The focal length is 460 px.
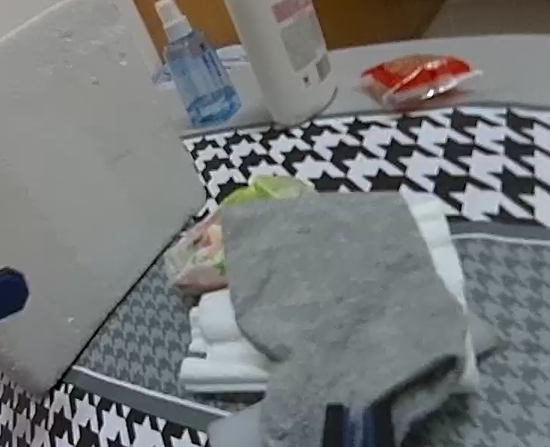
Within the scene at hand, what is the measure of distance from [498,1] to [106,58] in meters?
3.638

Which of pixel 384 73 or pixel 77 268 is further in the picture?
pixel 384 73

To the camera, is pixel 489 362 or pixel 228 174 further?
pixel 228 174

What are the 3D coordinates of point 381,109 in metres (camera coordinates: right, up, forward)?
(0.075, 0.085, 0.323)

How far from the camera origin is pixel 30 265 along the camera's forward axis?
21.2 cm

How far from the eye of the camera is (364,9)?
1856mm

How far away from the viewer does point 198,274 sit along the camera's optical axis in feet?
0.679

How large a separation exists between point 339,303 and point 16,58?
0.194 meters

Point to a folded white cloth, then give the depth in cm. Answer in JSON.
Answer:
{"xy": [219, 331], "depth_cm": 19.1}

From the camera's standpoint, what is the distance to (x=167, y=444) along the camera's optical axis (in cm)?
17.0

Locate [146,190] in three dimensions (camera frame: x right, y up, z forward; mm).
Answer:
(-76, 21, 266)

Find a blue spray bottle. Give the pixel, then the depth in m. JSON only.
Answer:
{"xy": [197, 68], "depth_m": 0.399}

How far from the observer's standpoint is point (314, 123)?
0.342 m

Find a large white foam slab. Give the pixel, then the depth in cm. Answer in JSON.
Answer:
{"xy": [40, 211], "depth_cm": 21.4}

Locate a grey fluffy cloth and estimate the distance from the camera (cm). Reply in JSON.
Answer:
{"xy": [332, 293], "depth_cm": 15.2}

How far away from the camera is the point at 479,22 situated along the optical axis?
2634 millimetres

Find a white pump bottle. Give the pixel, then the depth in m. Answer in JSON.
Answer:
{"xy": [279, 31], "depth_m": 0.305}

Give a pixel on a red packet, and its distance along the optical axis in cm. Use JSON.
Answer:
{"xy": [415, 79], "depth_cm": 29.5}

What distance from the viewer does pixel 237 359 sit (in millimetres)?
175

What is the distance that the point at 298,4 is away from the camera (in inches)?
12.34

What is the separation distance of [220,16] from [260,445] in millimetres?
1549

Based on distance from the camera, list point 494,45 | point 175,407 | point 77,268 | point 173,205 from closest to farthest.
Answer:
point 175,407 → point 77,268 → point 173,205 → point 494,45

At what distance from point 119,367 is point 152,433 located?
1.99 inches
